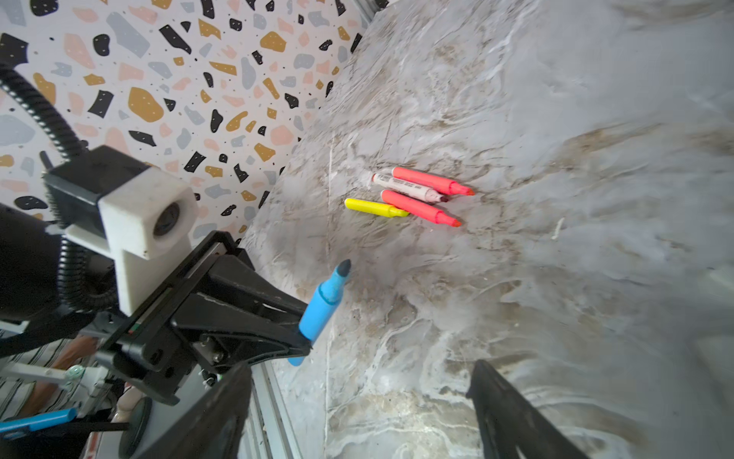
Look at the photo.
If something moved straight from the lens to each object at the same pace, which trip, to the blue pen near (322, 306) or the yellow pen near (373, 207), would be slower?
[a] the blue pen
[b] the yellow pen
[b] the yellow pen

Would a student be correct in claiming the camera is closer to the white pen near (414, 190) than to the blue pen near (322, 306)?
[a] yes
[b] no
[b] no

